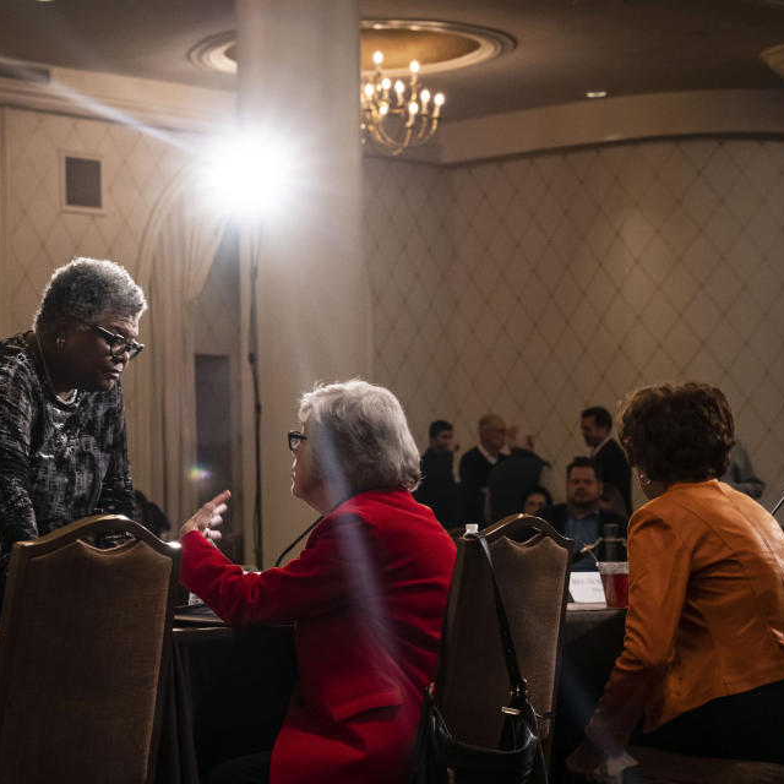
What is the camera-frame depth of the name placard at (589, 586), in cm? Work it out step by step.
Edges: (568, 588), (603, 588)
Physical size across the line of sight ≈ 9.1 cm
Size in the image = 603 - 568 = 35 px
Focal length ≈ 1420 px
Depth = focal length · physical size / size in the image = 1420 · 9.1 / 35 = 369.2 cm
